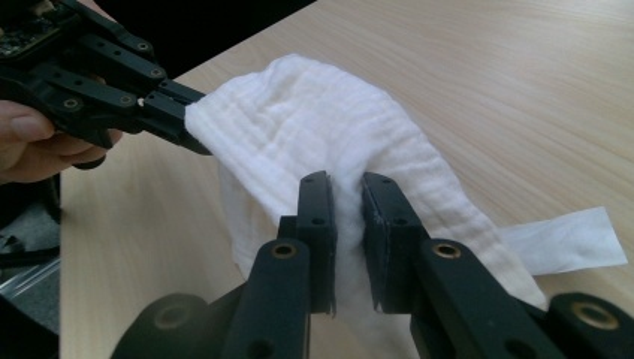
Of the spot at pixel 349,225 and the spot at pixel 35,226, the camera is closer to the spot at pixel 349,225.
The distance separating the spot at pixel 609,23 and the spot at pixel 346,293 is roughly 353 millimetres.
The distance from the camera to the spot at pixel 585,27 is 287 millimetres.
distance from the spot at pixel 585,27 to the spot at pixel 545,292 is roughly 257 millimetres
